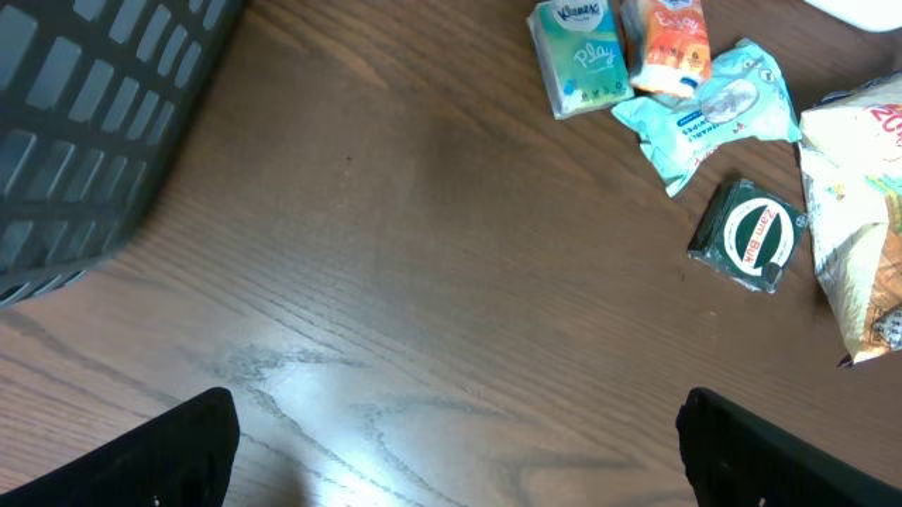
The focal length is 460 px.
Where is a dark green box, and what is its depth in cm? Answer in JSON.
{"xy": [750, 231], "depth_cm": 32.3}
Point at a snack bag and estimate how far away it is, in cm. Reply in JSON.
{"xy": [737, 107], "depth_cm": 30.5}
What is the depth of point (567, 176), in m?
0.33
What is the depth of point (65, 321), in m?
0.29
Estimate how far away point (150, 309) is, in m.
0.30
